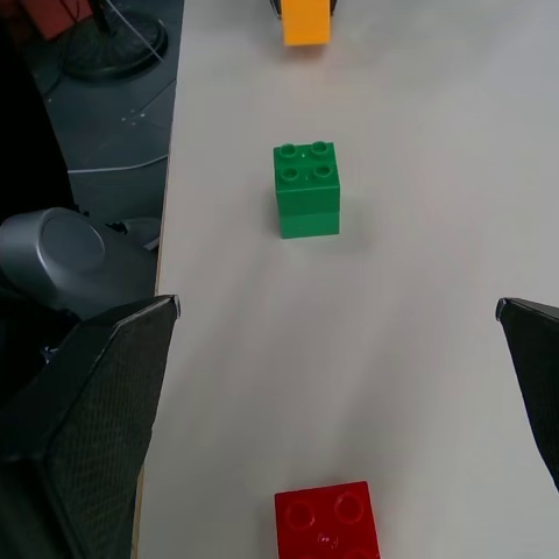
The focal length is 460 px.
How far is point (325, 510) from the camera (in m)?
0.14
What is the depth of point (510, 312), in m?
0.10
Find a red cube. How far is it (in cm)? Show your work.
Position in the image: (327, 522)
Endpoints: (276, 529), (373, 519)
Apparent span = sqrt((373 - 276)^2 + (529 - 519)^2) = 98 px
Physical span: about 2.8 cm
Depth = focal length * physical span / apparent span = 460 * 2.8 / 98 = 13.1 cm
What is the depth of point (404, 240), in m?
0.23
